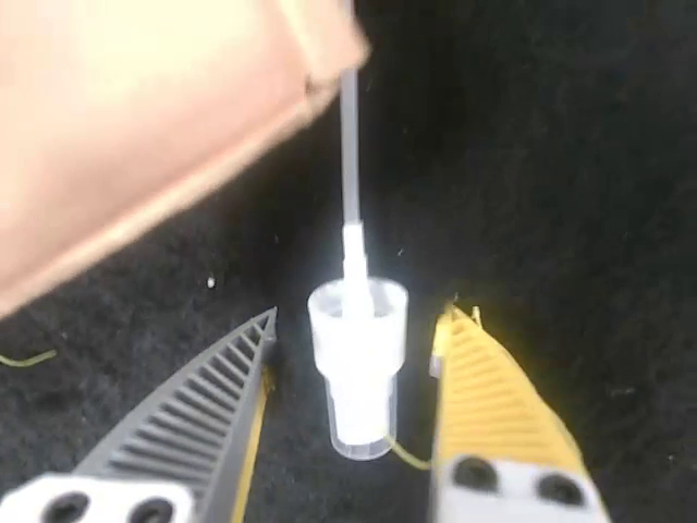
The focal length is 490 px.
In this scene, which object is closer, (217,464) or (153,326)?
(217,464)

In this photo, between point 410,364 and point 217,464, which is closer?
point 217,464

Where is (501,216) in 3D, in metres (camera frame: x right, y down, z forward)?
(0.043, -0.010, 0.128)

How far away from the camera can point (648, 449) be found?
0.14 m

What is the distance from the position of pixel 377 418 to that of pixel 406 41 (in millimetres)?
89

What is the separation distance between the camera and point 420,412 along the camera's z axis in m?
0.14

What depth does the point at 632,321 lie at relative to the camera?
135 mm

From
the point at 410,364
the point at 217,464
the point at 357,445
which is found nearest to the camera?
the point at 217,464

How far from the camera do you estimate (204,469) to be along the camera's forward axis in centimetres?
8.2

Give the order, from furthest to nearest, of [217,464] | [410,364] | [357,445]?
[410,364] > [357,445] > [217,464]

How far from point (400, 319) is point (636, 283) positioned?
70mm

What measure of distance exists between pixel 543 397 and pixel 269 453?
8.1 centimetres

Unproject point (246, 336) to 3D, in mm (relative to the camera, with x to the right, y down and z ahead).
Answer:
(-21, 20, 118)

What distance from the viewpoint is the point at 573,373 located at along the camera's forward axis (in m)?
0.14

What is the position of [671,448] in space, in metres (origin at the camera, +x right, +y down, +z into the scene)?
(0.099, 0.057, 0.145)

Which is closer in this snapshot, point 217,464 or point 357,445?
point 217,464

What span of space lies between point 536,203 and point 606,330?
0.04 m

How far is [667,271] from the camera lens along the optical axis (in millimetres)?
132

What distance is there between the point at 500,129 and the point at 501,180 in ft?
0.04

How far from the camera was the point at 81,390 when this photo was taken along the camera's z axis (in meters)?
0.14

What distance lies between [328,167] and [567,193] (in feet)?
0.20

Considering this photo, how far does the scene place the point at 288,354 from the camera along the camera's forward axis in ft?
0.45

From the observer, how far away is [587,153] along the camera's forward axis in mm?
124
